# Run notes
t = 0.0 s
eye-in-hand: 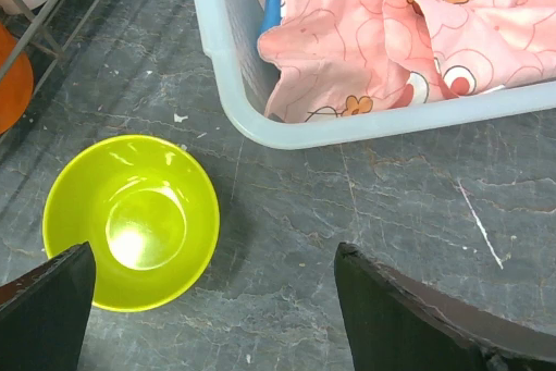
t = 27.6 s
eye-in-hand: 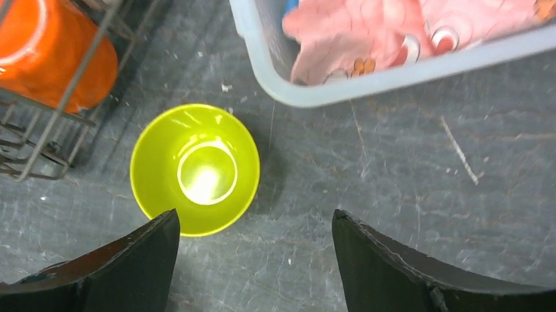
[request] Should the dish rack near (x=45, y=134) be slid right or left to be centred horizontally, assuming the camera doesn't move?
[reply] right
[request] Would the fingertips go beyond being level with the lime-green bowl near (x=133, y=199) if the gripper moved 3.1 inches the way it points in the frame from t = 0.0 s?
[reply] no
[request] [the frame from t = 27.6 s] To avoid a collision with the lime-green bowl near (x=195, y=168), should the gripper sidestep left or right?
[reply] right
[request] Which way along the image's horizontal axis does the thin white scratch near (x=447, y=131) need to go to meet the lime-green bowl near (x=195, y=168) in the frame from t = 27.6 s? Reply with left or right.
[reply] left
